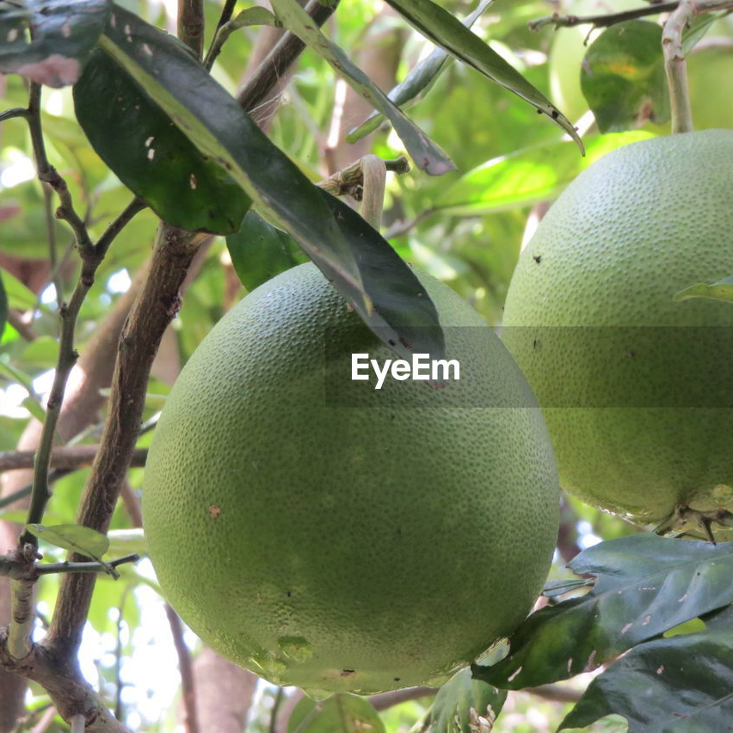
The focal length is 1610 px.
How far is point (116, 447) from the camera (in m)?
0.60
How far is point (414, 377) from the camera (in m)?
0.56
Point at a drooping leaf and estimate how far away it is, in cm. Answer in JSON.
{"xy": [280, 186], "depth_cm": 48.9}
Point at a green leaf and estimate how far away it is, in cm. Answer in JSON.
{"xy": [632, 602], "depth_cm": 56.5}
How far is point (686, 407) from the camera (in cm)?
61.1
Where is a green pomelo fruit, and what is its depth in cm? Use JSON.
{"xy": [348, 495], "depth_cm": 53.2}
